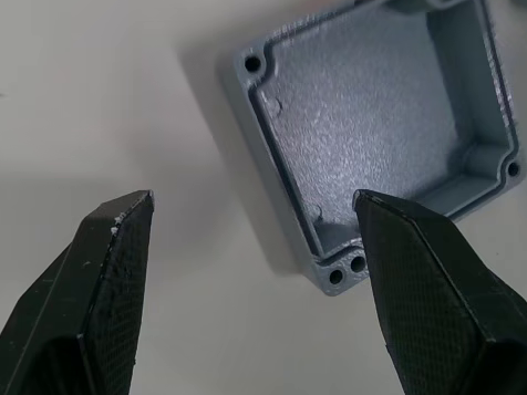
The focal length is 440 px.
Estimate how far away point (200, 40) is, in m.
0.118
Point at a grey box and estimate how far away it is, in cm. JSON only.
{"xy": [379, 93], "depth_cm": 13.1}
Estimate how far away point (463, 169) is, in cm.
14.5
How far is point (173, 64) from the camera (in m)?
0.117
